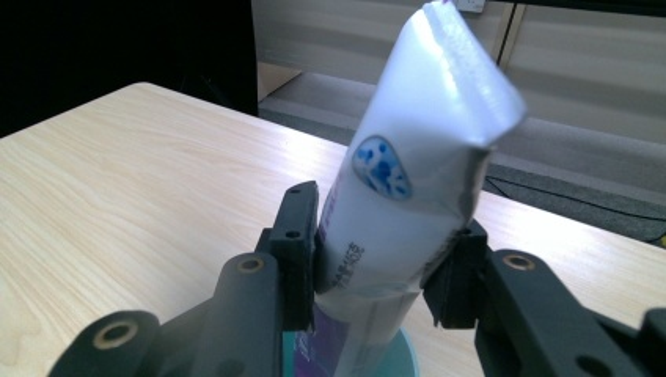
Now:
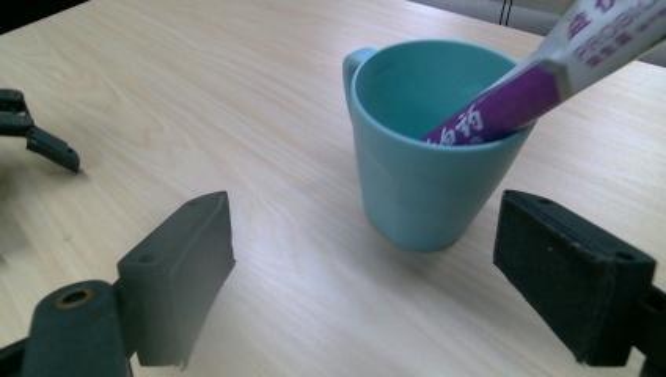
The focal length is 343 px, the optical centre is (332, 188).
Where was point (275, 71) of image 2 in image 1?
[185, 236]
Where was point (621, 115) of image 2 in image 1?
hidden
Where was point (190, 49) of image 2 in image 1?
[95, 208]
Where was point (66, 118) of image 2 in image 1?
out of view
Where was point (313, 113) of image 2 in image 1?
hidden
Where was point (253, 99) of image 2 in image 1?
[157, 278]
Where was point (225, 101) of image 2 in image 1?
[124, 282]
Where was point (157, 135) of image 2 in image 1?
[32, 342]
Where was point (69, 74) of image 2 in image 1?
out of view
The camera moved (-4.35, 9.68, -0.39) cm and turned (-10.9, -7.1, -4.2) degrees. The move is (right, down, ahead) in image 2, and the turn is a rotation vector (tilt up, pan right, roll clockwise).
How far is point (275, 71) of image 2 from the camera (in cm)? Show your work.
Same point in image 1: (185, 236)
Lens distortion: small
Corrected for the turn = (185, 236) rotated by (10.9, 7.1, 4.2) degrees = (233, 161)
Parallax in y = 161 − 71 = 90 px
Pixels from centre = 161 − 188 = -27 px
Depth = (focal length × move down − pixels from centre × move ahead) ÷ parallax = (343 × 9.68 − (-27) × (-0.39)) ÷ 90 = (3320.24 − 10.53) ÷ 90 = 3309.71 ÷ 90 = 36.8 cm
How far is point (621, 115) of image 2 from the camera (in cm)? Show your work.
Same point in image 1: hidden, so can't triangulate
Estimated depth ≈ 28.4 cm
